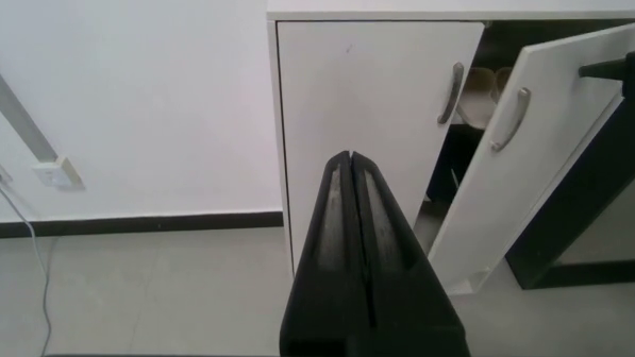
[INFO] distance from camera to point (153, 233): 1088 millimetres
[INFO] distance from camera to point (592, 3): 421 millimetres
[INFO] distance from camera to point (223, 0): 635 millimetres
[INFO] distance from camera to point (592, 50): 417 millimetres
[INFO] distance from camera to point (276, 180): 973 millimetres
